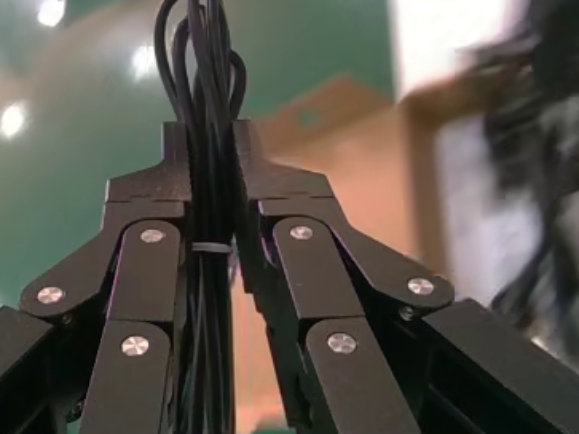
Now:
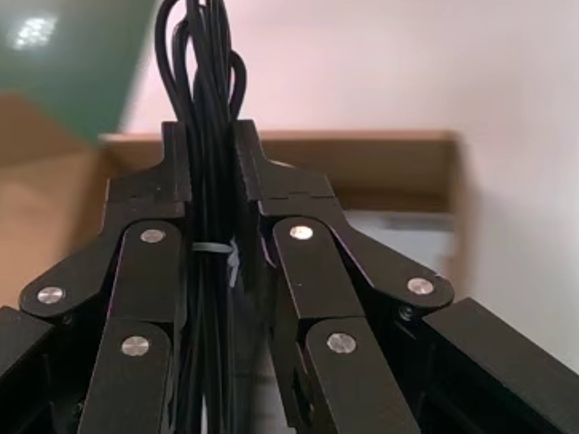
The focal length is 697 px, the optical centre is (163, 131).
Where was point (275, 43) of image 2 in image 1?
[494, 12]
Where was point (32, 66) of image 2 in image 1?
hidden
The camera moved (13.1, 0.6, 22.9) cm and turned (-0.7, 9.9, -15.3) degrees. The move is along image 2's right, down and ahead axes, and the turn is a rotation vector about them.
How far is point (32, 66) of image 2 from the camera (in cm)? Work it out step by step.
In image 1: hidden, so can't triangulate
Depth ≈ 163.0 cm
